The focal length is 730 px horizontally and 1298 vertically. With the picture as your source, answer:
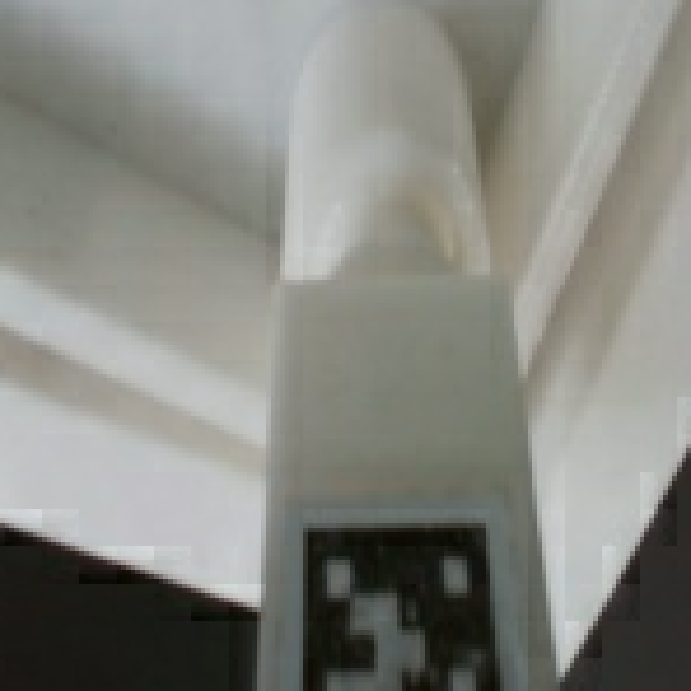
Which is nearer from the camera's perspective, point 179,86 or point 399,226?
point 399,226

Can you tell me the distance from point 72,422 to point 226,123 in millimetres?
39

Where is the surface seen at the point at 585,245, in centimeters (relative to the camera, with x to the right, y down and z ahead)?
(3.6, -0.9, 11.2)

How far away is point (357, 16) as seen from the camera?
12.1 centimetres

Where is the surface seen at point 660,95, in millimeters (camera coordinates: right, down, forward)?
(42, -19, 100)

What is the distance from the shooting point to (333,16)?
0.406 ft

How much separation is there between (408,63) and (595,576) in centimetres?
6.2

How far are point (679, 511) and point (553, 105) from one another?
8.2 cm

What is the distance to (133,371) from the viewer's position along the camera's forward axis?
12.3cm

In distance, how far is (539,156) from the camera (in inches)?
4.62

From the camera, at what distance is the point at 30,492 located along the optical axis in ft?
0.42

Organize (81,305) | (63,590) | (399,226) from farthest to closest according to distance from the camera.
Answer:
(63,590), (81,305), (399,226)

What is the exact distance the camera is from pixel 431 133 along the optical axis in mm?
97

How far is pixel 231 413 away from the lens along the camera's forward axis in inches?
4.93

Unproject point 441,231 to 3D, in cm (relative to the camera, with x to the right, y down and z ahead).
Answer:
(1.3, -0.8, 9.7)

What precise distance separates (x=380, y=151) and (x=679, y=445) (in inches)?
2.31

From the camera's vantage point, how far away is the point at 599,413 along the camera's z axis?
0.12 meters

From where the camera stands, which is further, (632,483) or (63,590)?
(63,590)

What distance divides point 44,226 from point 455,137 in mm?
70

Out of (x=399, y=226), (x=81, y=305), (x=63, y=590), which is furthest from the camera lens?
(x=63, y=590)

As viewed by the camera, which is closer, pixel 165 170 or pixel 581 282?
pixel 581 282

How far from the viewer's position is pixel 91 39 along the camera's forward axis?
0.12 metres

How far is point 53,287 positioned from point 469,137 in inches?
2.68
